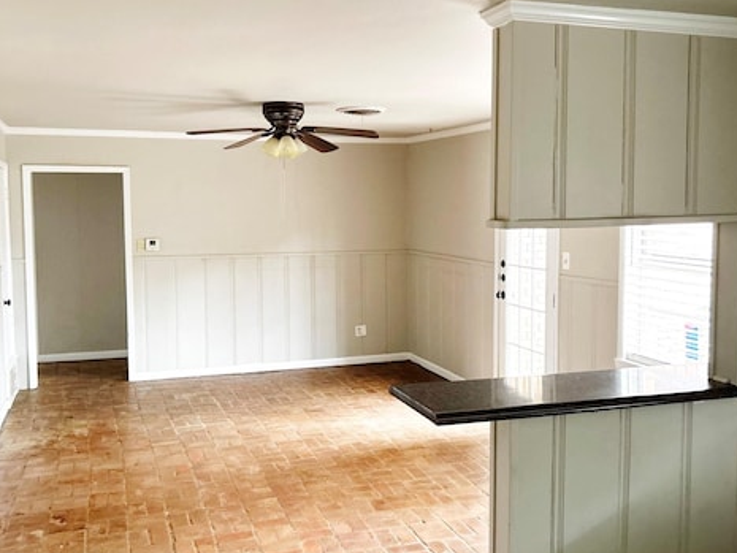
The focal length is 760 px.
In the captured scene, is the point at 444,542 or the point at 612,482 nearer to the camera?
the point at 612,482

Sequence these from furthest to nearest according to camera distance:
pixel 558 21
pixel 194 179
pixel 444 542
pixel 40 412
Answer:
pixel 194 179
pixel 40 412
pixel 444 542
pixel 558 21

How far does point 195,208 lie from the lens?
23.8 feet

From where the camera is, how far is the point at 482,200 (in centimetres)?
641

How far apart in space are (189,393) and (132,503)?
2432 mm

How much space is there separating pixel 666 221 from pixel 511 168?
0.66 meters

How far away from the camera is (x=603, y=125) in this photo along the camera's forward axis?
8.64 ft

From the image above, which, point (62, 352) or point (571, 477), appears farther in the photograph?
point (62, 352)

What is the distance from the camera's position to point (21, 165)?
6.70 metres

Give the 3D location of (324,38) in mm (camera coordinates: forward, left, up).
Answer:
(3064, 182, 974)

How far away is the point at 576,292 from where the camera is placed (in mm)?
5066

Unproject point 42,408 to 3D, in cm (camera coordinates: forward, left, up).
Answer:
(626, 271, -109)

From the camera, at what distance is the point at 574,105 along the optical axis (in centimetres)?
259

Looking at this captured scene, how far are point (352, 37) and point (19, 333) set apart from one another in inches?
202

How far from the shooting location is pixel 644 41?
266 centimetres

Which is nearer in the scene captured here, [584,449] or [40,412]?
[584,449]

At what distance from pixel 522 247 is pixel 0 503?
391 cm

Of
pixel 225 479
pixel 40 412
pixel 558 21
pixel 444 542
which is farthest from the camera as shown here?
pixel 40 412

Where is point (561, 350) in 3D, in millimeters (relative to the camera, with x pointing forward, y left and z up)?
(5237, -1326, -509)

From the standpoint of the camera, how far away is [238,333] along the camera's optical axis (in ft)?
24.5

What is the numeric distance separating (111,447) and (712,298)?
402cm

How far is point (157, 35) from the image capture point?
9.67 feet

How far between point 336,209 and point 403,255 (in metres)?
0.88
